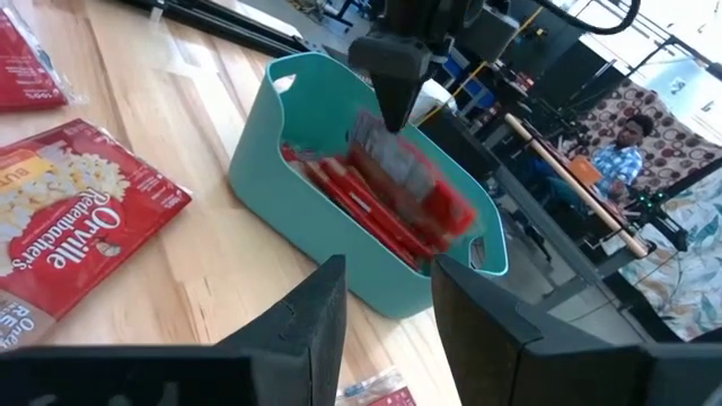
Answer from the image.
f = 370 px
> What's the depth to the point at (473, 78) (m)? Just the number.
2.90
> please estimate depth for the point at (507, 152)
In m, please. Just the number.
2.73
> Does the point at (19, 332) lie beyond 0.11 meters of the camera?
yep
